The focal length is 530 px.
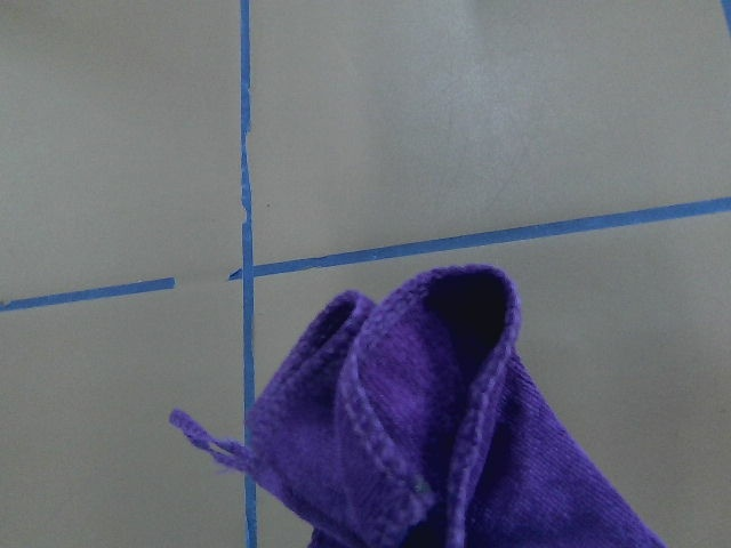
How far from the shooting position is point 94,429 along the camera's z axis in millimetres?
468

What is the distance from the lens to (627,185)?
39.1cm

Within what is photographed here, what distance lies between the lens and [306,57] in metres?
0.485

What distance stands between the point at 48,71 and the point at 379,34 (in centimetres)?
36.8

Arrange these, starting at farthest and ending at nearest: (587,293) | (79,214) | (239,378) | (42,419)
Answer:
(79,214), (42,419), (239,378), (587,293)

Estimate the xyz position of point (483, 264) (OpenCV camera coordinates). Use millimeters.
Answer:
(90, -6, 406)

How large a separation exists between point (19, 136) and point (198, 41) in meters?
0.222

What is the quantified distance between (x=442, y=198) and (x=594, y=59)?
16.0 centimetres

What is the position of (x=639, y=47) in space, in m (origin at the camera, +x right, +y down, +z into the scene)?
(0.211, -0.175, 0.408)

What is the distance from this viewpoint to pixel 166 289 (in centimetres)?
47.6

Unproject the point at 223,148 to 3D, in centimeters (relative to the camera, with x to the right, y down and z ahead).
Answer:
(-13.3, -11.4, 48.9)

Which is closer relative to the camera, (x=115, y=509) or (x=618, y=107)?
(x=618, y=107)

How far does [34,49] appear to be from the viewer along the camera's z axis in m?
0.580

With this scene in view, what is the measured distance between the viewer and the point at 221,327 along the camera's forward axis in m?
0.455

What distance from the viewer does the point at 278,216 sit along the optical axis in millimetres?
461

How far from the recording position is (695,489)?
0.343 meters

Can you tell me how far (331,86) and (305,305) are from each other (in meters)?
0.198

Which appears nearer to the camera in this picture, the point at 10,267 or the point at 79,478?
the point at 79,478

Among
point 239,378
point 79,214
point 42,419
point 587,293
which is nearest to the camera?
point 587,293

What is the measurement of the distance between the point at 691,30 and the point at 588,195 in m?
0.151

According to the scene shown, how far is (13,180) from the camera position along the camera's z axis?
0.550m

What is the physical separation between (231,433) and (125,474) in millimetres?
105

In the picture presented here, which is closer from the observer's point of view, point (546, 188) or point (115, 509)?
point (546, 188)
